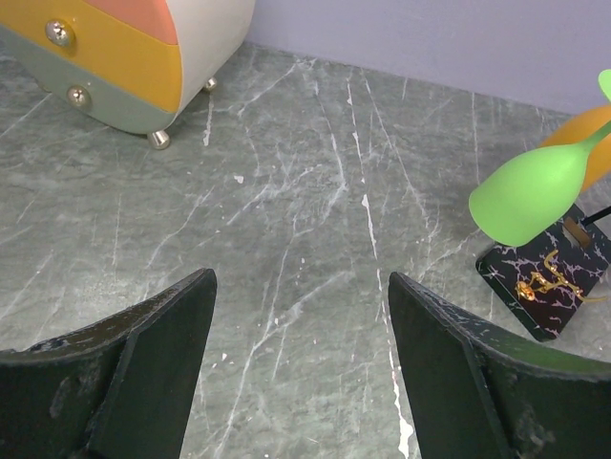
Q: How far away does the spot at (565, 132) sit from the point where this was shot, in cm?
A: 45.8cm
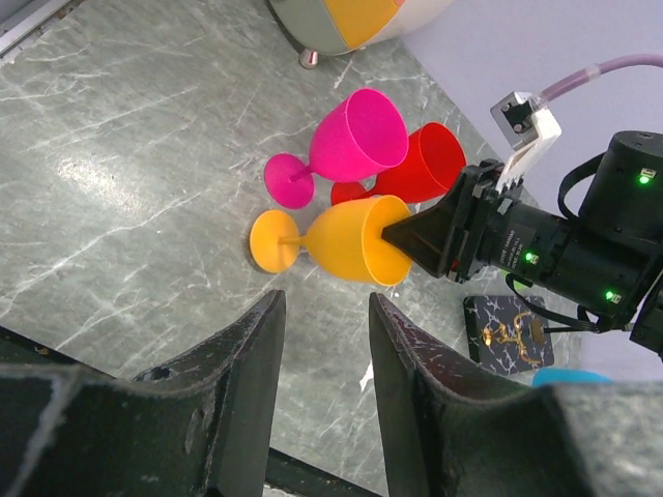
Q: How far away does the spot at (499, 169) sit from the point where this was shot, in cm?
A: 32.7cm
